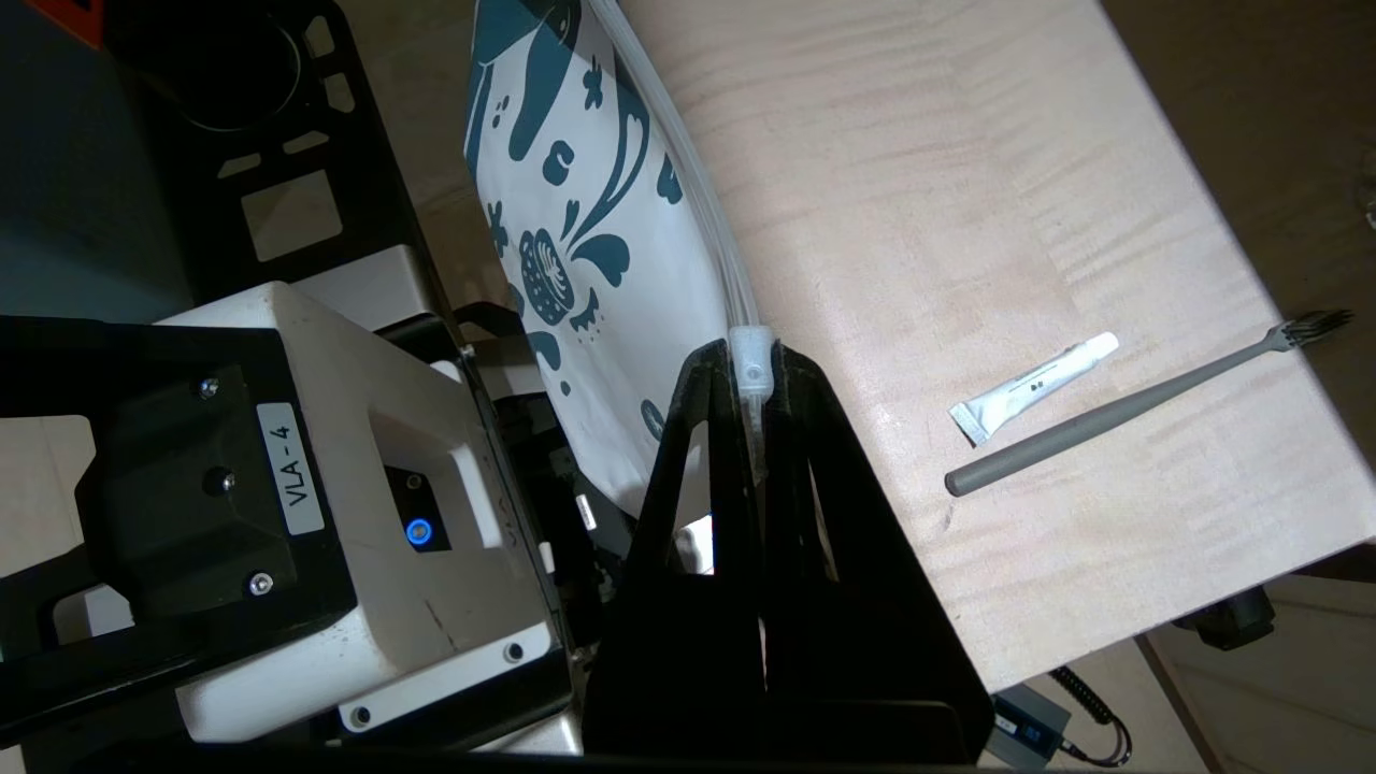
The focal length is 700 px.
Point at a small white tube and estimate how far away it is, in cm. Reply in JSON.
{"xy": [982, 415], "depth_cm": 28.7}
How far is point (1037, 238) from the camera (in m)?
0.305
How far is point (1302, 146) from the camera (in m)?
0.309
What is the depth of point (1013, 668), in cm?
27.5
